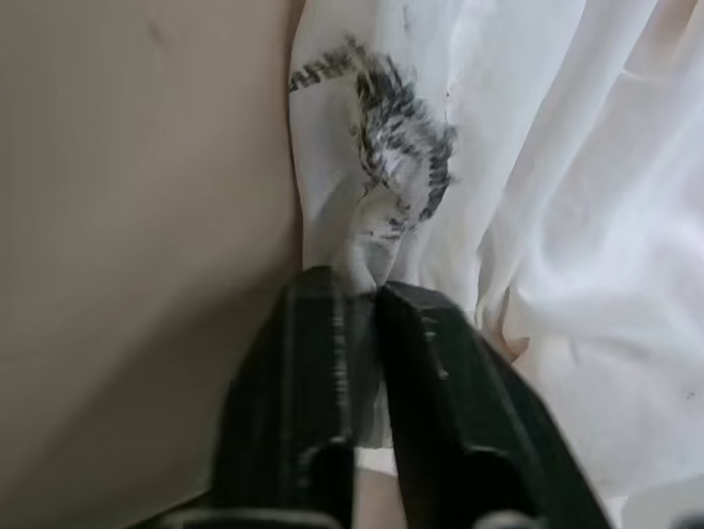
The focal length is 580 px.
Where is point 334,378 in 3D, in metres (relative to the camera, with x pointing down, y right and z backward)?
(0.013, -0.002, -0.067)

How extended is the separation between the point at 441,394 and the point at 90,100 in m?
0.053

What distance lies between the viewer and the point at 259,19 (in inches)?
3.15

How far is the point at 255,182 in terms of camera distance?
8.8 centimetres

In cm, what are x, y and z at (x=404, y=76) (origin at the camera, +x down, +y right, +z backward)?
(-2.6, 0.7, -8.0)

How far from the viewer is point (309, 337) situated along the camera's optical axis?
73mm

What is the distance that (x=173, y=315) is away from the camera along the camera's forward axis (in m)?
0.088

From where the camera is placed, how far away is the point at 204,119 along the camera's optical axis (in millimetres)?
79

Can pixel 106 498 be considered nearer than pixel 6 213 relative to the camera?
No

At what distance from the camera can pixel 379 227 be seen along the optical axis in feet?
0.296

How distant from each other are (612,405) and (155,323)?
0.359ft

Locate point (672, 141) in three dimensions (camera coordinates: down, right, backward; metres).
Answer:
(-0.029, 0.075, -0.141)

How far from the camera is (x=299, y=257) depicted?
0.327 feet

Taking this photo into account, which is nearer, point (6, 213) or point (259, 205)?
point (6, 213)

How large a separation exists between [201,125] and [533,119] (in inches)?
2.38

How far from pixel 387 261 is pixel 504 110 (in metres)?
0.034

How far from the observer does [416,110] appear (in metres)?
0.084

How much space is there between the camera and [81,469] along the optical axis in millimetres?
84

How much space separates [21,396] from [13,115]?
0.119ft
